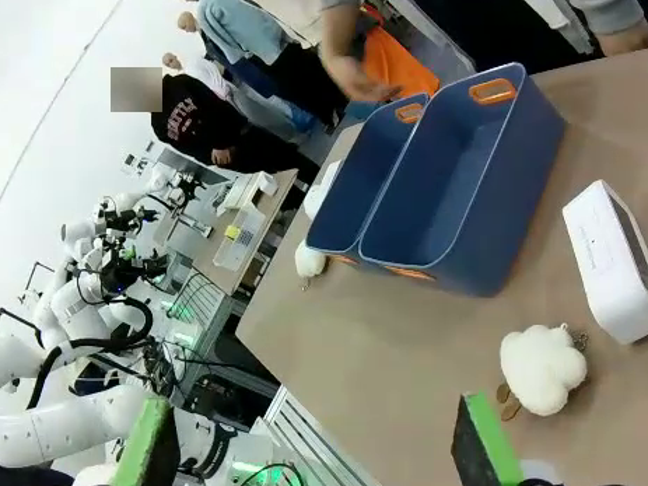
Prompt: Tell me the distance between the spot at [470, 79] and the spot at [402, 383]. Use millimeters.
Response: 406 millimeters.

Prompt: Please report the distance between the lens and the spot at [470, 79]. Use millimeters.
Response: 639 millimeters.

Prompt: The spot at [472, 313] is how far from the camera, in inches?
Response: 22.2 inches.

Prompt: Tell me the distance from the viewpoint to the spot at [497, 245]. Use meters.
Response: 0.519 meters.

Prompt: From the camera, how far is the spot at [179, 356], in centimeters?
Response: 202.7 centimeters.

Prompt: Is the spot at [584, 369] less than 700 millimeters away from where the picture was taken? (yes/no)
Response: Yes.

